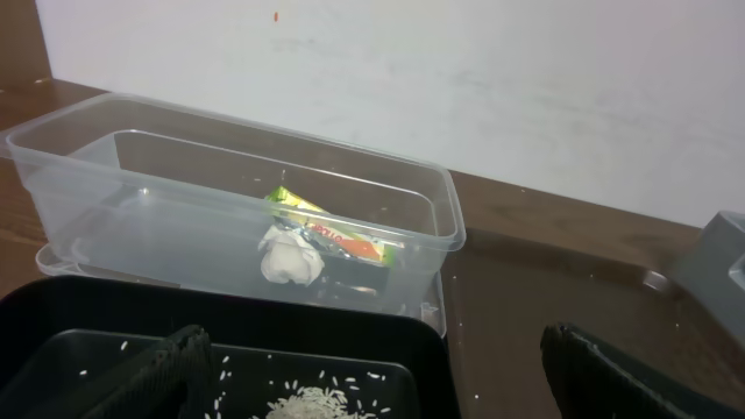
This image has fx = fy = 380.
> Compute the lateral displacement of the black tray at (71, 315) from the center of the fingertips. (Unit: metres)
My estimate is 0.197 m left.
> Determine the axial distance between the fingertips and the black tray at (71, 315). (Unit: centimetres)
Close to 11.6 cm.
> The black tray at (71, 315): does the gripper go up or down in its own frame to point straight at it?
It's down.
